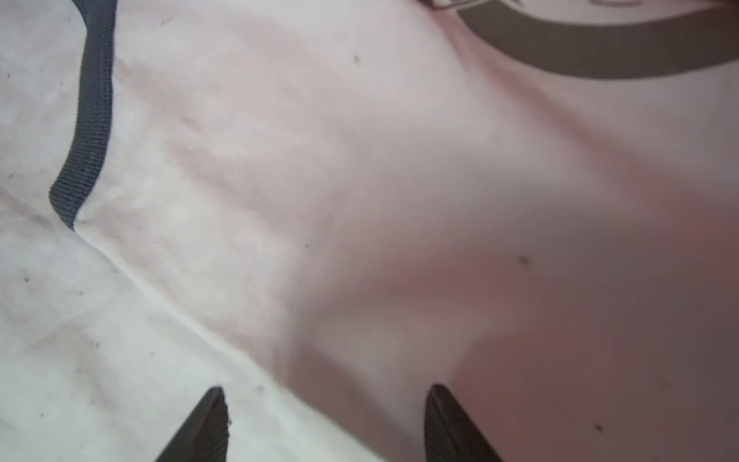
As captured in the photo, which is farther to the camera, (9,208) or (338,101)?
(9,208)

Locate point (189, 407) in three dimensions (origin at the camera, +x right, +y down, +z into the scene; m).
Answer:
(-0.059, 0.053, 0.129)

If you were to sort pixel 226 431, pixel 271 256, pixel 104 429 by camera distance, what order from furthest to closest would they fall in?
pixel 104 429 > pixel 271 256 > pixel 226 431

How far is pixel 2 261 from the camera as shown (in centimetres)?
15.0

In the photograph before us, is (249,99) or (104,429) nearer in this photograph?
(249,99)

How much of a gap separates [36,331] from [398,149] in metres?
0.155

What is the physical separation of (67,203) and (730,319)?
0.196 metres

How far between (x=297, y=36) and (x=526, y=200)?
0.077 metres

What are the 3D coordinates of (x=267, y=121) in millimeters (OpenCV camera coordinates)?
(-31, -31, 115)

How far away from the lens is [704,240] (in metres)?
0.102

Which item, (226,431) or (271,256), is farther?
(271,256)

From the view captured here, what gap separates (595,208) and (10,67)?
0.723 ft

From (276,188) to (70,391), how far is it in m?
0.111

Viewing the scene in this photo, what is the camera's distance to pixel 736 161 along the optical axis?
0.099 metres

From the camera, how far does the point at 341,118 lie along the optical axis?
0.111 metres

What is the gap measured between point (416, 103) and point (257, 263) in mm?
63

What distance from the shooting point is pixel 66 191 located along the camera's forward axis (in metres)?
0.135

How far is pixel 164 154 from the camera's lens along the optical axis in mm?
122

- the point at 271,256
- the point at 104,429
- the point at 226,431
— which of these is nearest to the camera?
the point at 226,431

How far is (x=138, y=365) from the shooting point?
133 mm

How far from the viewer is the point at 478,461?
7.7cm

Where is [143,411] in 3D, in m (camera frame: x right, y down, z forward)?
(-0.078, 0.057, 0.134)

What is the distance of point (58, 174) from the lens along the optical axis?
0.453 ft
